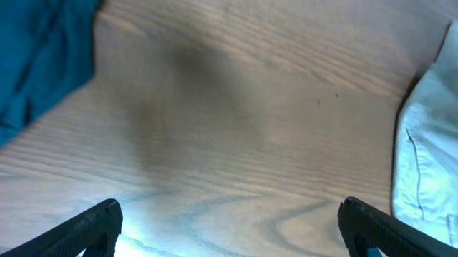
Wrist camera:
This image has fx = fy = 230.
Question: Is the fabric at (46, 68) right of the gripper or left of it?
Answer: For alignment with the fabric at (46, 68), the direction of travel is left.

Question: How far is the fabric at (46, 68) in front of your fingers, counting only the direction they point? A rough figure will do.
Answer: Measured along the approach axis, the fingertips are short of the fabric at (46, 68) by 15 cm.

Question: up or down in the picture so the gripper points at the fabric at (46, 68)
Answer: Judging by the wrist camera, the tool tip reaches alignment with the fabric at (46, 68) by moving up.

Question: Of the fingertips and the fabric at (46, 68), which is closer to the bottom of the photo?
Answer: The fingertips are nearer the bottom of the photo than the fabric at (46, 68).

